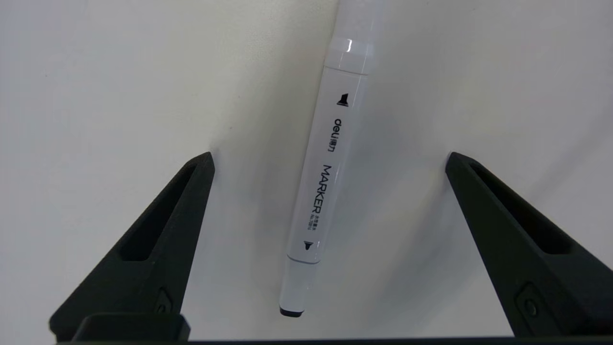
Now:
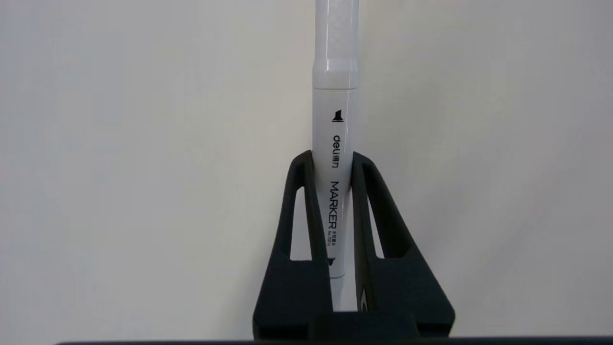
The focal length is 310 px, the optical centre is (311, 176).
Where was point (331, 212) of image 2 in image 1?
moved
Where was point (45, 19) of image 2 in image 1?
out of view
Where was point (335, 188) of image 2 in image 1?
moved
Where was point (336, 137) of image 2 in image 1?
moved
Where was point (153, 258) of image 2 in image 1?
[87, 170]
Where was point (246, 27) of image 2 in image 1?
out of view
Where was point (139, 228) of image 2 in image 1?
[49, 119]
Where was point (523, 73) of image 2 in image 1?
out of view
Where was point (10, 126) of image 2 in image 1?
out of view
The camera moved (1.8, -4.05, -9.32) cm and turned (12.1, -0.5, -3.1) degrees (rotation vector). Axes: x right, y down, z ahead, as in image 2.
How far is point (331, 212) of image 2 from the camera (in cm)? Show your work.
In image 1: it moved, so can't triangulate
Estimated depth ≈ 13.2 cm
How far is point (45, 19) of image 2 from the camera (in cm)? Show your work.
In image 1: out of view, so can't triangulate
Estimated depth ≈ 20.3 cm
